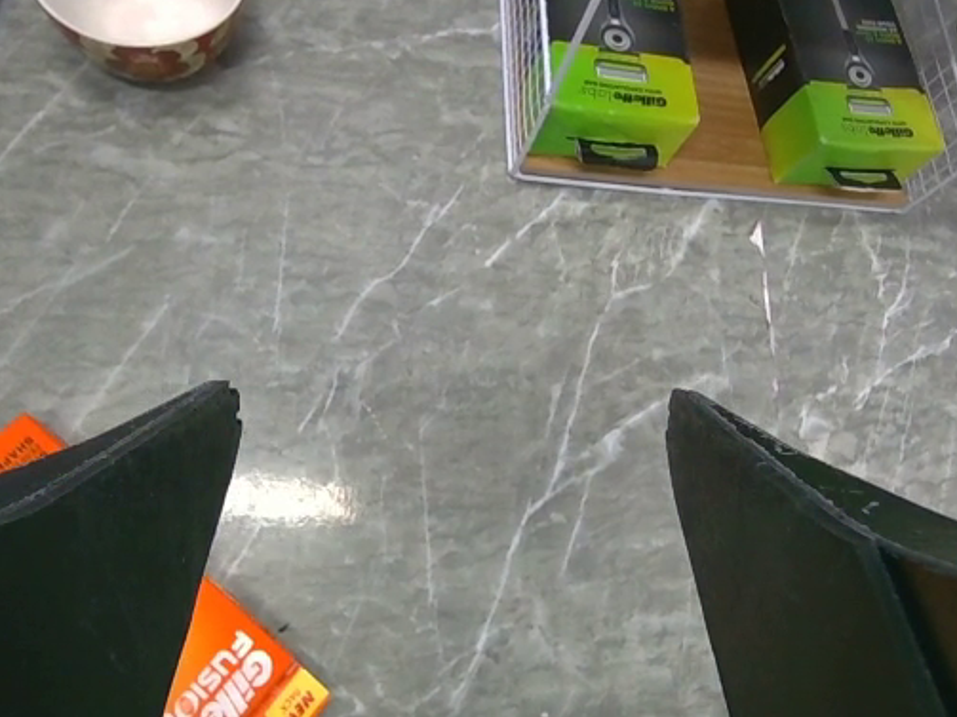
Drag the orange pack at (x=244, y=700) horizontally toward the nearest side edge of the frame. Which of its sides is at the back, left or right?
Answer: Right
If the robot grabbed at the view's centre and missed the green box at (x=845, y=111), on which side of the green box at (x=845, y=111) did that attempt land, left or right?
Answer: Left
Pushing the orange pack leftward: does that bring it nearer the image centre?
Answer: No
